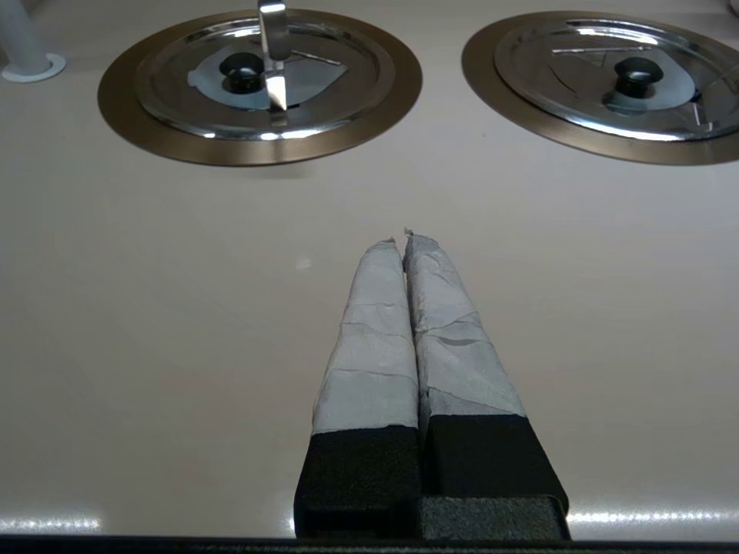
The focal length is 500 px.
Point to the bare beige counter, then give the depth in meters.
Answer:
[95, 308], 0.298 meters

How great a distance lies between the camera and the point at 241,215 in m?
0.355

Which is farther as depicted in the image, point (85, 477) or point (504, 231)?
point (504, 231)

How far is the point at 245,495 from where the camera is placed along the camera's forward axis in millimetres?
231

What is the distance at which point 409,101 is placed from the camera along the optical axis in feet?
1.504

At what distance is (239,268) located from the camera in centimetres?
32.2

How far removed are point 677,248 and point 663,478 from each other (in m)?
0.169

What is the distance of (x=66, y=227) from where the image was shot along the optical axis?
0.341 meters

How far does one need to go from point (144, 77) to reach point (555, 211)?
0.382 m

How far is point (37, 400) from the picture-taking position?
0.846 feet

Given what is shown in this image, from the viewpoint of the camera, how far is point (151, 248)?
0.331 m

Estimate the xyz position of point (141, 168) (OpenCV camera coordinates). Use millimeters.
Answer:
(-178, -85, 386)

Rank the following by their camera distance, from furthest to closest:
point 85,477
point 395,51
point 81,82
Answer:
point 395,51 > point 81,82 > point 85,477

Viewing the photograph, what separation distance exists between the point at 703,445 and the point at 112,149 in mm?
446

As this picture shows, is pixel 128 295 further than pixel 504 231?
No

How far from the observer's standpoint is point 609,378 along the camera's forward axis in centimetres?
27.7

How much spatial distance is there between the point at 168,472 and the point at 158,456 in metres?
0.011

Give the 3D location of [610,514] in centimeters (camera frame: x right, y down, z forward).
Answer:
(11.1, 11.0, 23.0)
